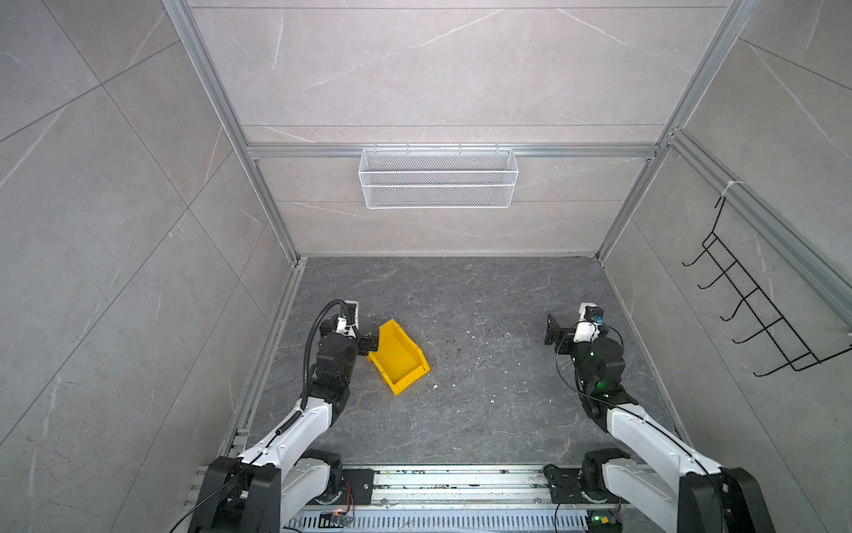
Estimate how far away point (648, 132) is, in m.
0.920
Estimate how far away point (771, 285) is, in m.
0.662
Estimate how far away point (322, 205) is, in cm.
110.2
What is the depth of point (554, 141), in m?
0.936
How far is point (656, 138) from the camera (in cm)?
93.5
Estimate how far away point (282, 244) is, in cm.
118.5
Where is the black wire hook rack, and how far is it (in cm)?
(796, 355), 59.9 cm
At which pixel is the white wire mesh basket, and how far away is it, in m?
(385, 183), 0.904 m
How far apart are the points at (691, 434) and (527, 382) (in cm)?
44.7
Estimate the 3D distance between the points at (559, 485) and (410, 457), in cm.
35.2
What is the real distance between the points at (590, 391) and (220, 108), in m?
1.114
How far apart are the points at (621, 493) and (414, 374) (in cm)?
51.8
